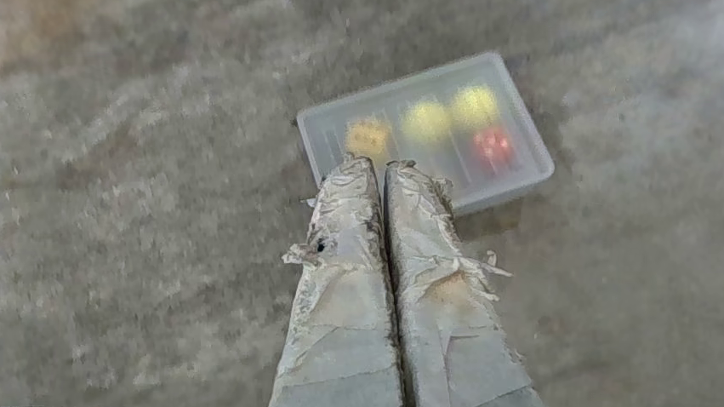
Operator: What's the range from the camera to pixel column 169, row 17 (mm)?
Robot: 884 mm
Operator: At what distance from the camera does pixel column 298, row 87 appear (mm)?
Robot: 819 mm
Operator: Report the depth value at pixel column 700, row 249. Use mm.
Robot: 706 mm
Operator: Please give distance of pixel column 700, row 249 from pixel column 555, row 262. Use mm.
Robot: 181 mm
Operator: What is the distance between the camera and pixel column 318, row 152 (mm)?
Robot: 694 mm
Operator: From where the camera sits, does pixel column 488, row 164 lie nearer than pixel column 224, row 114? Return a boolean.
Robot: true
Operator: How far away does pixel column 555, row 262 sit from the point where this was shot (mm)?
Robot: 705 mm
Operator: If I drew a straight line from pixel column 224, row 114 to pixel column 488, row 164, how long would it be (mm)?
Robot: 389 mm
